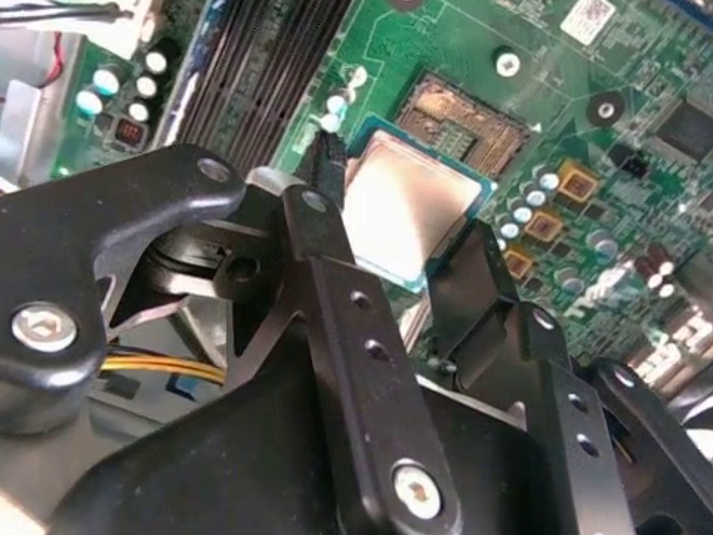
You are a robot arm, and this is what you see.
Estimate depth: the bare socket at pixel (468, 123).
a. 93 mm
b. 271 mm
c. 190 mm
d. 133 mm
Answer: c. 190 mm
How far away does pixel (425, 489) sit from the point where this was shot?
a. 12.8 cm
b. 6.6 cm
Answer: b. 6.6 cm
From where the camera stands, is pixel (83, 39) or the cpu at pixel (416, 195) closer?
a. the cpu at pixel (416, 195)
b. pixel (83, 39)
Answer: a. the cpu at pixel (416, 195)
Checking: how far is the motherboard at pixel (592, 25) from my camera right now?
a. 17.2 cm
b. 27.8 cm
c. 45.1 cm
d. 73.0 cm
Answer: a. 17.2 cm
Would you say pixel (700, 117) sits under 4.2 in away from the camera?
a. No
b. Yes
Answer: a. No
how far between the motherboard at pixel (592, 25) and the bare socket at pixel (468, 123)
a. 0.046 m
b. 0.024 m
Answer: a. 0.046 m
